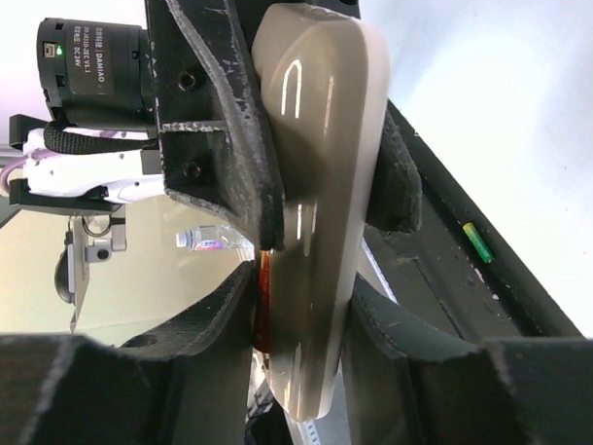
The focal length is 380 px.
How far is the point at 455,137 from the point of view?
386mm

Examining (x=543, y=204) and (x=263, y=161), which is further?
(x=543, y=204)

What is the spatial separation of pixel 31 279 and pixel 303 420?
128.0cm

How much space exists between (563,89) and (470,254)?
0.536ft

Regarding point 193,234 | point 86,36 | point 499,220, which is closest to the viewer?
point 86,36

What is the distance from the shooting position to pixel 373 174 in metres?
0.08

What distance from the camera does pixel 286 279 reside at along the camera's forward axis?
0.10 m

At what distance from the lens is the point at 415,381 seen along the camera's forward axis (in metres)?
0.05

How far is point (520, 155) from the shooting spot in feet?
1.07

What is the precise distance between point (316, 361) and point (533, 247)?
11.22 inches

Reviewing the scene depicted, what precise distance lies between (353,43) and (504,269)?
348 mm

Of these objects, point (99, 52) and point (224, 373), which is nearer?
point (224, 373)

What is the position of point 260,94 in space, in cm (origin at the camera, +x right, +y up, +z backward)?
(-0.8, 2.8, -8.4)

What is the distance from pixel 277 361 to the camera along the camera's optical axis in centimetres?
12.4

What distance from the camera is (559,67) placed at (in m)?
0.29

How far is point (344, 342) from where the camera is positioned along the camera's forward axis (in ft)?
0.37

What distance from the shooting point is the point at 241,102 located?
8.0 cm

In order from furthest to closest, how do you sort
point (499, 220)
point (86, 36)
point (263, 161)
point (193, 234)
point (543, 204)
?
1. point (193, 234)
2. point (499, 220)
3. point (543, 204)
4. point (86, 36)
5. point (263, 161)

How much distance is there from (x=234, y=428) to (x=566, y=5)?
1.205 feet

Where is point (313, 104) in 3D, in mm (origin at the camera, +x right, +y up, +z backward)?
(3, 23, -73)

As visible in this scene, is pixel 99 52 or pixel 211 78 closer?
pixel 211 78

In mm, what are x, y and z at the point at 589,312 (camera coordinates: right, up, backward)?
(221, -67, -282)

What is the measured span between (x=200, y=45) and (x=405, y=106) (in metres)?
0.40
